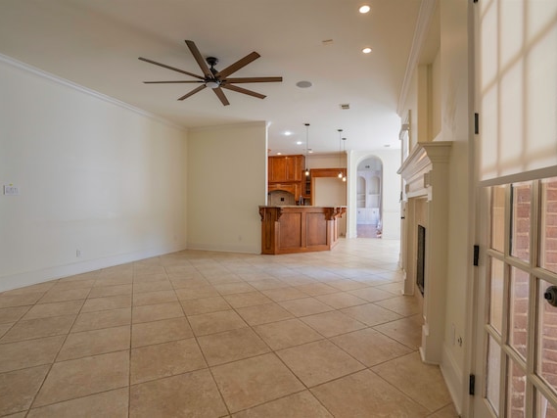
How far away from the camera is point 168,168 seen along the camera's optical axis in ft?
21.0

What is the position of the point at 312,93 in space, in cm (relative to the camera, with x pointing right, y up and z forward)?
(58, 195, 464)

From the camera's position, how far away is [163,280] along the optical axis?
4.10 metres

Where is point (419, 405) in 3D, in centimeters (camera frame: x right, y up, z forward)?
(80, -112, 157)

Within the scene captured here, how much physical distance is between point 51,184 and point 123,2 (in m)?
2.89

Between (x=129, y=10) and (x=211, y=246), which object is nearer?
(x=129, y=10)

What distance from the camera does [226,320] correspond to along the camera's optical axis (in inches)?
106

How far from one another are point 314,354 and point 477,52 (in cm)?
215

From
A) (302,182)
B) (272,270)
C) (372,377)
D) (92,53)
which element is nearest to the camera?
(372,377)

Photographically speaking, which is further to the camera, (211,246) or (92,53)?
(211,246)

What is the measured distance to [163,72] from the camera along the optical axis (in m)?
3.90

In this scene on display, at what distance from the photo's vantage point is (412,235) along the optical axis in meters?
3.50

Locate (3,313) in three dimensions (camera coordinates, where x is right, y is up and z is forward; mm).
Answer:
(-2817, -1073, 2822)

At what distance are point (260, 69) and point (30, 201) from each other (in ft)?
12.1

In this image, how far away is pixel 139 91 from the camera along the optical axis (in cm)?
461

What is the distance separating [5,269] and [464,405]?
497 cm

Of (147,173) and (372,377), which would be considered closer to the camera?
(372,377)

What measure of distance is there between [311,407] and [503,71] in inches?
74.2

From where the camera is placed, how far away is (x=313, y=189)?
10.0m

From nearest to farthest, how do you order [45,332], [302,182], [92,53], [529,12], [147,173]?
[529,12]
[45,332]
[92,53]
[147,173]
[302,182]

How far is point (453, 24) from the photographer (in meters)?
1.76

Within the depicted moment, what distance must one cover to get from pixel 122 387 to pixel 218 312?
4.03 ft

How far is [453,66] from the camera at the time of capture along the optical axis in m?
1.76
